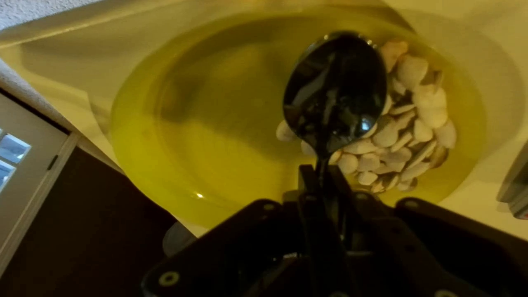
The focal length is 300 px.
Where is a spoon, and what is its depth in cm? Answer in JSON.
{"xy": [336, 88], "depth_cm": 12.1}
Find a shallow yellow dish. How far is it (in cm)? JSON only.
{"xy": [204, 159], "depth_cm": 19.0}
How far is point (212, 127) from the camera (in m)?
0.168
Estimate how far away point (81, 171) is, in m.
1.965
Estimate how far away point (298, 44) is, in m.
0.125
